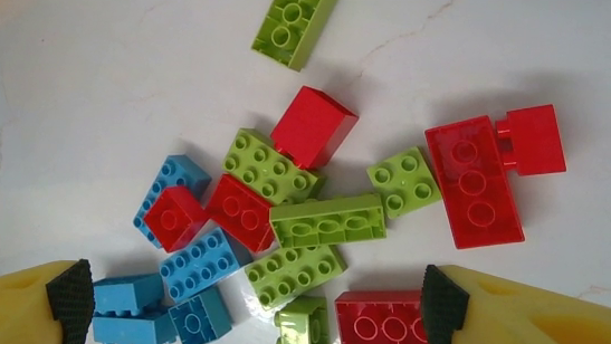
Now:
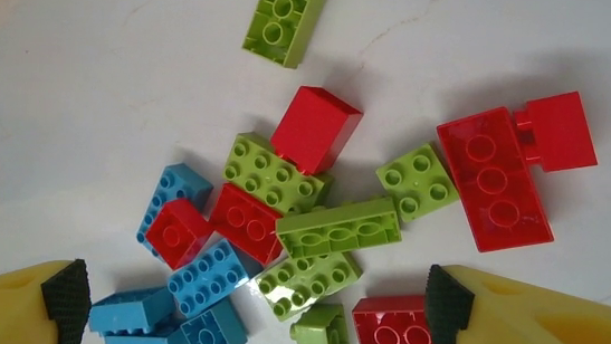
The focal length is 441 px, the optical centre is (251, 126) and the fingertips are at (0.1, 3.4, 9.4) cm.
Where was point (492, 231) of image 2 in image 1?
[469, 230]
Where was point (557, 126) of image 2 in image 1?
[533, 134]
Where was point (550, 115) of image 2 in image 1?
[526, 125]
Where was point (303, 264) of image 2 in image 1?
[291, 255]
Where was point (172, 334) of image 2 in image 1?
[159, 317]
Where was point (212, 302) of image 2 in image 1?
[201, 287]
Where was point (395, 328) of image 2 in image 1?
[374, 319]
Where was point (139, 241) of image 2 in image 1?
[135, 226]
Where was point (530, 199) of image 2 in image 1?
[505, 201]
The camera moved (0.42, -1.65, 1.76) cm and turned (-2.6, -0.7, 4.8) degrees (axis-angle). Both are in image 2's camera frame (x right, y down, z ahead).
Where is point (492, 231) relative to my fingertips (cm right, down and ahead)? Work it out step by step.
Same point in image 1: (469, 230)
Lens distortion: small
Corrected for the turn = (469, 230) rotated by (2.6, 0.7, -4.8) degrees = (481, 191)
Shift in y = 191 - 231 = -40 px
Pixels from centre = 191 - 126 = 65 px
Depth = (focal length * move down - pixels from centre * move ahead) / shift = (441 * (-1.65) - 65 * 1.76) / (-40) = (-727.65 - 114.4) / (-40) = -842.05 / (-40) = 21.1 cm
Right of the camera ~ 11.7 cm
Down from the camera ~ 5.1 cm
From the fingertips = (right, down, depth) - fingertips = (11.7, 5.1, 21.1) - (0.1, 3.4, 9.4) = (11.6, 1.7, 11.7) cm
Between the fingers? no
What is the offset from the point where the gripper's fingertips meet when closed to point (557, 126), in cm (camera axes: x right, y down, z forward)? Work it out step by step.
Same point in image 1: (533, 134)
Lens distortion: small
Corrected for the turn = (533, 134) rotated by (2.6, 0.7, -4.8) degrees = (540, 90)
Shift in y = 90 - 126 = -36 px
Pixels from centre = 90 - 126 = -36 px
Depth = (focal length * move down - pixels from centre * move ahead) / shift = (441 * (-1.65) - (-36) * 1.76) / (-36) = (-727.65 - (-63.36)) / (-36) = -664.29 / (-36) = 18.5 cm
Right of the camera ~ 13.0 cm
Down from the camera ~ 0.0 cm
From the fingertips = (right, down, depth) - fingertips = (13.0, 0.0, 18.5) - (0.1, 3.4, 9.4) = (12.9, -3.4, 9.1) cm
Between the fingers? no
